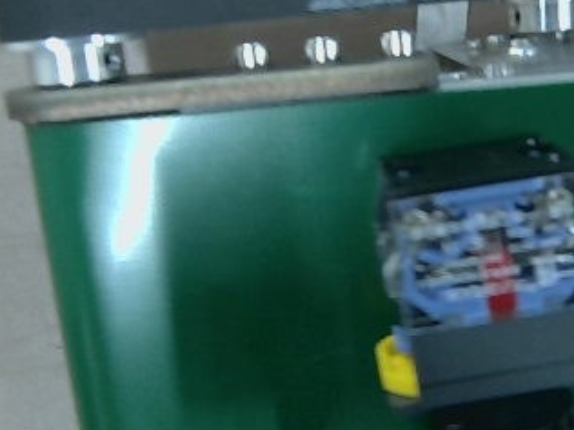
### I'd like the distance from the camera to the point at (376, 93). (Unit: centimetres) Reply in plain English.
Somewhere near 15.8 cm.

### Depth reading at the point at (237, 249), in centimetres? Reply in plain English.
Depth: 16.7 cm.

### Is the point at (77, 225) more distant from the camera than 7 cm?
Yes.

### Please verify whether the lens is less than 7 cm from the point at (271, 124).
No.

### does the point at (338, 131) sit further than 20 cm away from the lens
No.

### i need the depth for the point at (151, 126)
(Unit: centimetres) Reply in plain English.
Its depth is about 16.1 cm.

### How far is the point at (327, 78) from me, looking through this camera, in centimetres? Reply in plain English.
I'd estimate 15.8 cm.

